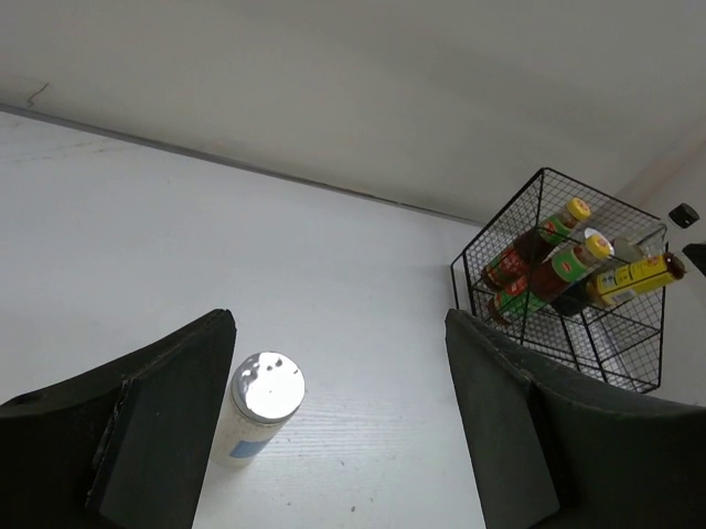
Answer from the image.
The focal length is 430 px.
Input: What is the remaining forward travel for the fingers to reach the squat white silver-lidded jar?
(A) 19cm (B) 11cm (C) 6cm (D) 3cm
Output: C
Input: Relative to the gripper, is the squat white silver-lidded jar on the left?
(A) Yes (B) No
Output: A
